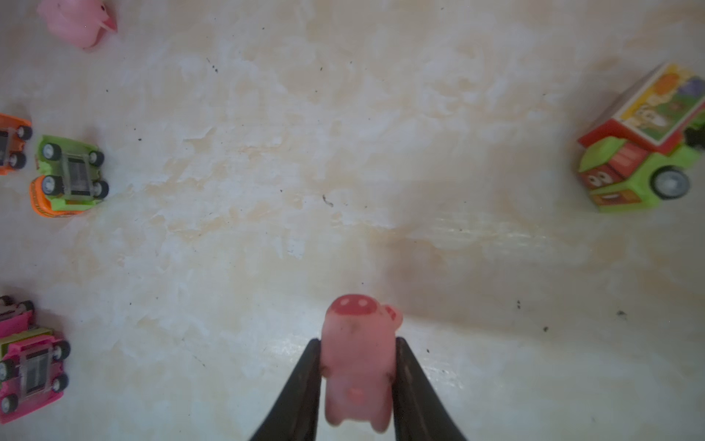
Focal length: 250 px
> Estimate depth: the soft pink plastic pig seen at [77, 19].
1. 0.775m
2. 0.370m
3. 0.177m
3
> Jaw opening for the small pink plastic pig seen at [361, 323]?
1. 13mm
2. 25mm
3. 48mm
2
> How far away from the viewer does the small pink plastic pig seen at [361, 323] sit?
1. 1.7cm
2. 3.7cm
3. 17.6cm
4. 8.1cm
4
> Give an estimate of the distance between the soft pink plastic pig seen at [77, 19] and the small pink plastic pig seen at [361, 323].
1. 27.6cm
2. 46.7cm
1
